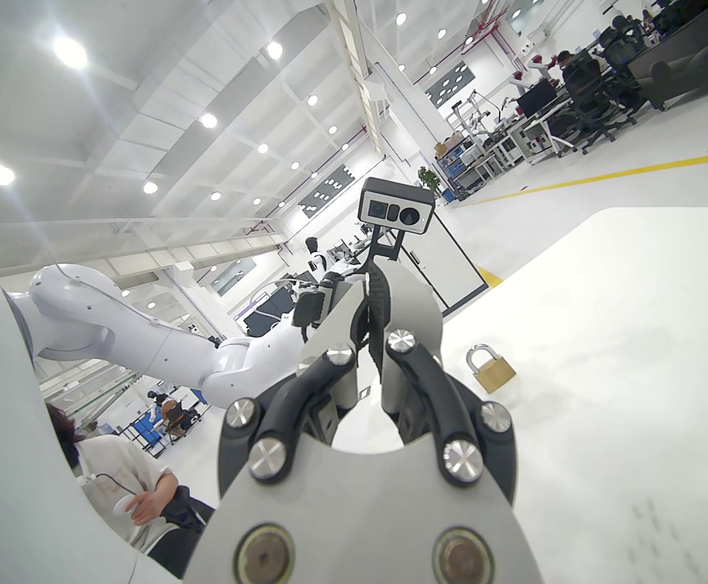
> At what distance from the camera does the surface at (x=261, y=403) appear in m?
0.07
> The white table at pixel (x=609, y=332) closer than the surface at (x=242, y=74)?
yes
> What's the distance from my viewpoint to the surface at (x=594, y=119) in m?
2.94
